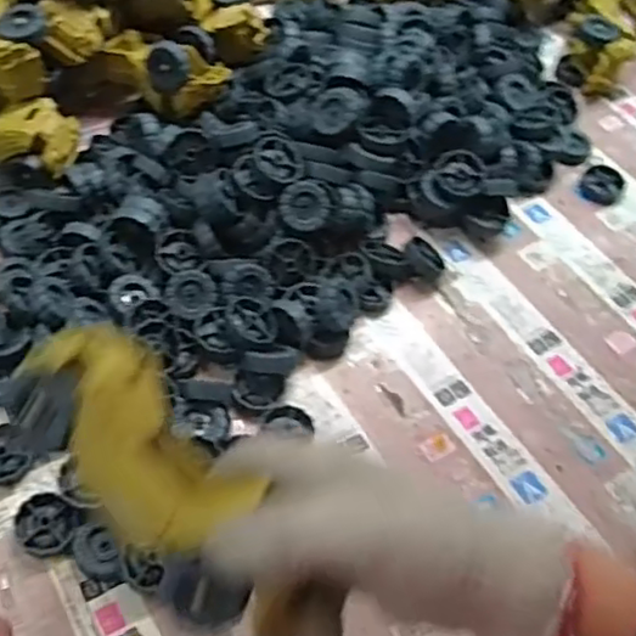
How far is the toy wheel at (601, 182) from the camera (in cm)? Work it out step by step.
Opposite edges: (577, 184), (625, 184)
Real size ≈ 4.5 cm
Size in pixels = 625 − 577 = 48 px
Focal length ≈ 760 px
Distance from the camera = focal length × real size ÷ size in pixels = 760 × 4.5 ÷ 48 = 71.2 cm
